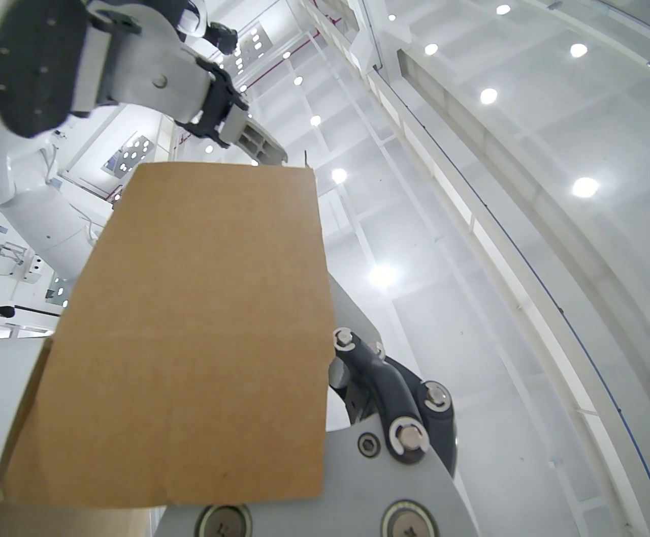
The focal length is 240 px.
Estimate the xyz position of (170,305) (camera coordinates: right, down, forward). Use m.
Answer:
(-0.039, 0.008, 0.065)

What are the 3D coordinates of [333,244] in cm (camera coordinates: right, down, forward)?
(41.3, -72.9, 576.5)

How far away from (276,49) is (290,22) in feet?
2.77

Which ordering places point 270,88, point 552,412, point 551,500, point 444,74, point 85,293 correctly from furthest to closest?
1. point 270,88
2. point 444,74
3. point 552,412
4. point 551,500
5. point 85,293

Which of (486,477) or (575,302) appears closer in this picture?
(486,477)

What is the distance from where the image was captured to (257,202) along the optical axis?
94 millimetres

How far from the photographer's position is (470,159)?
15.368ft

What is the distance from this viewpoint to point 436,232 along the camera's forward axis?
4888 millimetres

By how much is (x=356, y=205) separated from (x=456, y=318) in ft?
10.73

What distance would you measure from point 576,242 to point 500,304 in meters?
1.43

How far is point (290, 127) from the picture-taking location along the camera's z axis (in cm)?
712.1

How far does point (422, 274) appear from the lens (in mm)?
4800

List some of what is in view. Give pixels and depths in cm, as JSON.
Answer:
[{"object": "flat carton panel", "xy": [204, 330], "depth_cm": 6.2}]

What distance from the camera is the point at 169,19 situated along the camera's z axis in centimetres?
16.5

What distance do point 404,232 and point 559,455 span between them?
4.18 m

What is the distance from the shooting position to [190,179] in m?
0.10

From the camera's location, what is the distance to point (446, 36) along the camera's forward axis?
4.80 meters

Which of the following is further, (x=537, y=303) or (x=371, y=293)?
(x=371, y=293)
